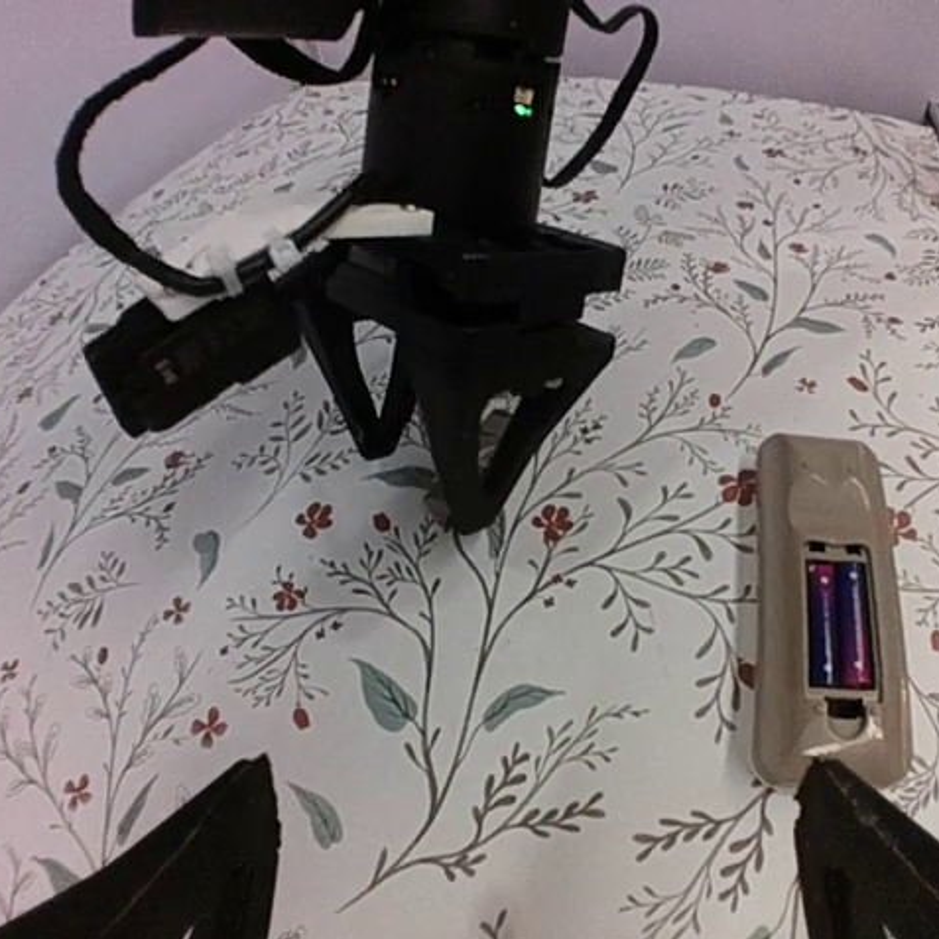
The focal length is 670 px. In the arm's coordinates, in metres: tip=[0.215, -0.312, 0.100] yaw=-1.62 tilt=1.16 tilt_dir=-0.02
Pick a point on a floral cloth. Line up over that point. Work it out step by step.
Floral cloth: pixel (499, 717)
Where the gripper would land: (566, 871)
Offset right in the image ≈ -0.020 m
Offset up in the image ≈ 0.049 m
Image right, in the arm's axes = (cos(yaw), sin(yaw)) = (cos(-1.62), sin(-1.62)) = (-0.049, -0.999)
Image up, in the arm's axes = (-sin(yaw), cos(yaw)) = (0.999, -0.049)
Move = offset right * image right + offset up * image up = -0.020 * (-0.049, -0.999) + 0.049 * (0.999, -0.049) = (0.050, 0.018) m
Goal = tip + move = (0.215, -0.312) + (0.050, 0.018) = (0.265, -0.294) m
Distance to move = sqrt(0.050^2 + 0.018^2) = 0.053 m
Lined up before the move (within 0.02 m)? 0.053 >= 0.02, so no
